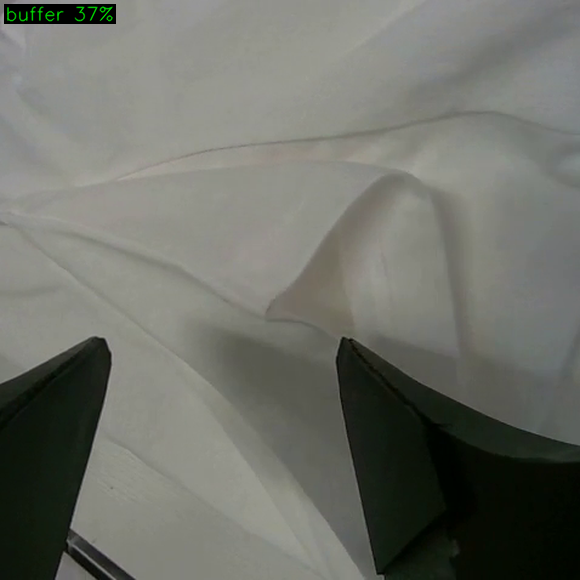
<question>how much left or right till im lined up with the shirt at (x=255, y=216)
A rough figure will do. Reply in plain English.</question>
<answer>Around 1 centimeter right.</answer>
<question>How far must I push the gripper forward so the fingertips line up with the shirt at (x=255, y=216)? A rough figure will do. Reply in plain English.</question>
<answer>The shirt at (x=255, y=216): 7 centimeters.</answer>
